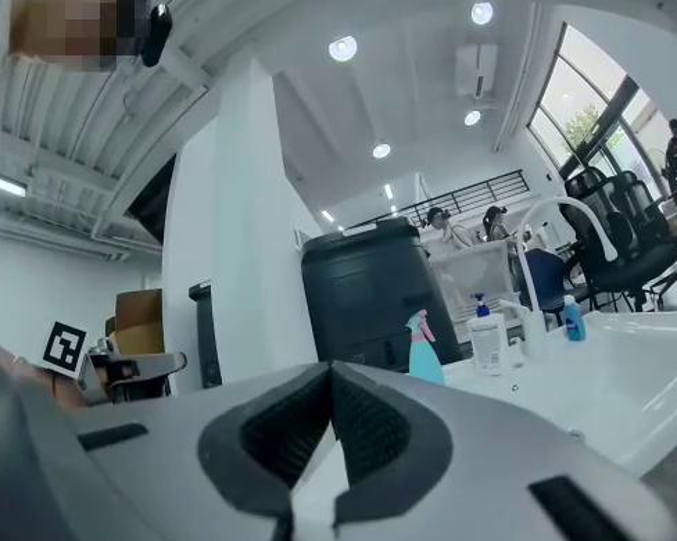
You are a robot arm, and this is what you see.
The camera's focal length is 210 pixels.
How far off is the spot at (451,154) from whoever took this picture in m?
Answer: The camera is 5.23 m from the spot at (451,154).
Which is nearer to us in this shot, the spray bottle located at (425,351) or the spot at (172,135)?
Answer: The spray bottle located at (425,351) is nearer.
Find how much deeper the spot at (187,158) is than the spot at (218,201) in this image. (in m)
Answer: Roughly 0.70 m farther from the camera.
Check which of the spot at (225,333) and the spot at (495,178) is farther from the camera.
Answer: The spot at (495,178) is the more distant one.
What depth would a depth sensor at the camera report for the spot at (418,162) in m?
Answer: Looks like 5.52 m.
